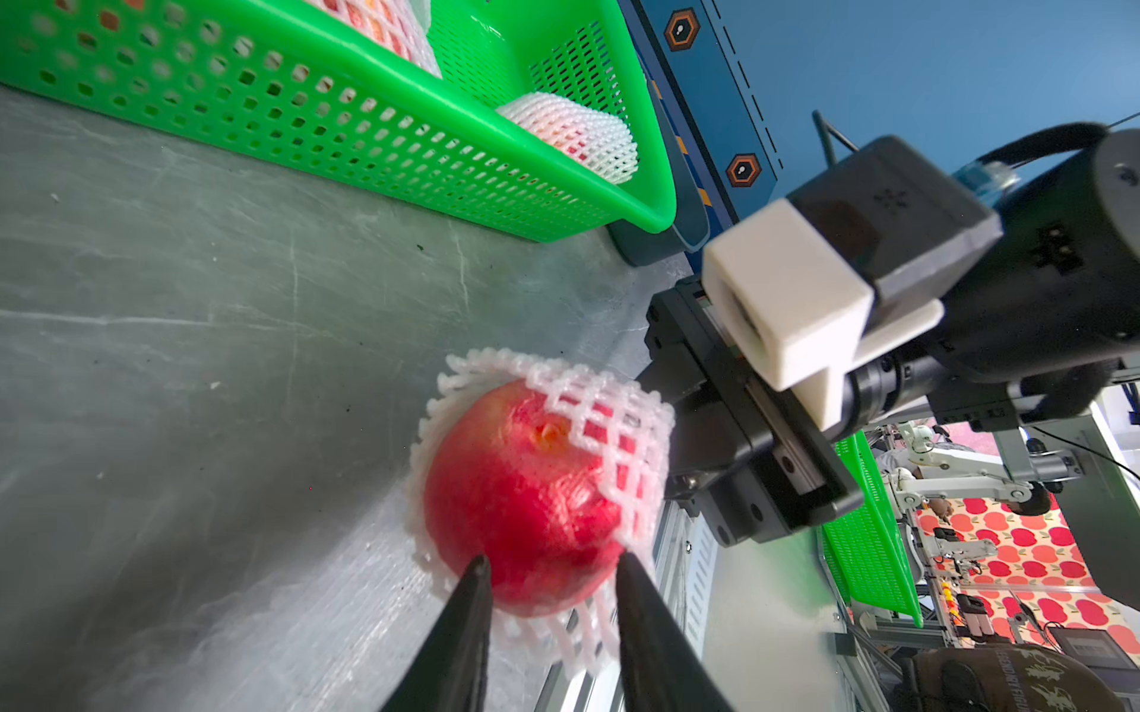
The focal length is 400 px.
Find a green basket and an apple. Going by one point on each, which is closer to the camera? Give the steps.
Green basket: pixel (255, 78), depth ≈ 12.6 cm
Apple: pixel (516, 505), depth ≈ 9.2 cm
Comparison: 9.2 < 12.6
Closer to the camera: apple
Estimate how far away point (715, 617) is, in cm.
36.2
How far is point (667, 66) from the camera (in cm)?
56.8
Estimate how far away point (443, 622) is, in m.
0.072
